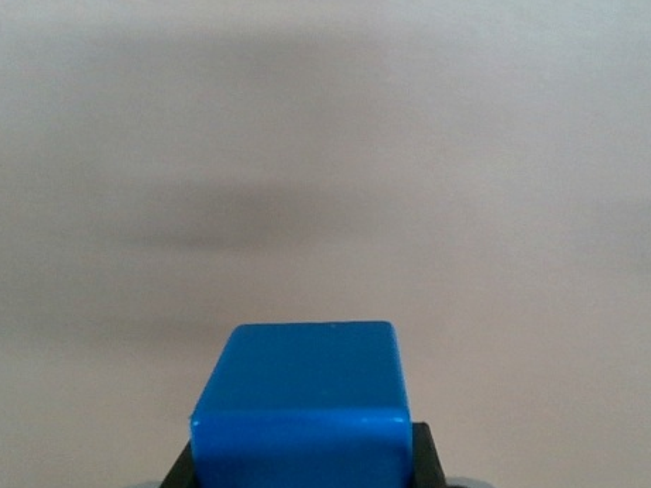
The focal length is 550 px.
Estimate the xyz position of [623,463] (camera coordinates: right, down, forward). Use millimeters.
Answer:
(268, 197, 475)

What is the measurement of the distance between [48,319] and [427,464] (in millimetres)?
454

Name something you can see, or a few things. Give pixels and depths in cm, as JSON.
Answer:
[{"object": "block", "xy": [300, 453], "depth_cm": 12.1}]

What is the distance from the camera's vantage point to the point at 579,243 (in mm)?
398

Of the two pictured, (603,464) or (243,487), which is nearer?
(243,487)

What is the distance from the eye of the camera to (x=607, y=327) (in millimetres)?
422

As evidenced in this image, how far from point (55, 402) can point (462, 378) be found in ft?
1.268

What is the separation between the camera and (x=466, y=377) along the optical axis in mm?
459

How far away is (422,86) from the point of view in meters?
0.370

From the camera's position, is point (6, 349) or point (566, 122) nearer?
point (566, 122)

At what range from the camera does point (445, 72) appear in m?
0.364

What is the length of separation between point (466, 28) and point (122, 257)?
318 millimetres

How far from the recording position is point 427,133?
38.2 centimetres

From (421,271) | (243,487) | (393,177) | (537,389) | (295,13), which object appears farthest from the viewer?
(537,389)

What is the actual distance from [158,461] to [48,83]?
36.6 cm

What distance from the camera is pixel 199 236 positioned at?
439mm

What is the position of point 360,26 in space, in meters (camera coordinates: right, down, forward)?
(0.023, -0.144, 0.360)

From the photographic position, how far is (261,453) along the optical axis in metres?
0.121
